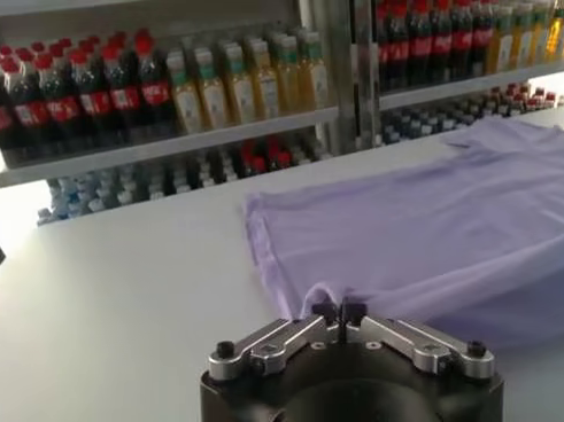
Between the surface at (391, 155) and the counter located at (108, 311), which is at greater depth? The farther one is the surface at (391, 155).
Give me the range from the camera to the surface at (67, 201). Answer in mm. 1166 mm from the camera.
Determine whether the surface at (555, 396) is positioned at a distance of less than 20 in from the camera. yes
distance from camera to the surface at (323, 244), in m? Looks like 0.389 m.
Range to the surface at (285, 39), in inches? It's 39.8 in away.
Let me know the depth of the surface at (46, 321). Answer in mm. It's roughly 356 mm from the lens.
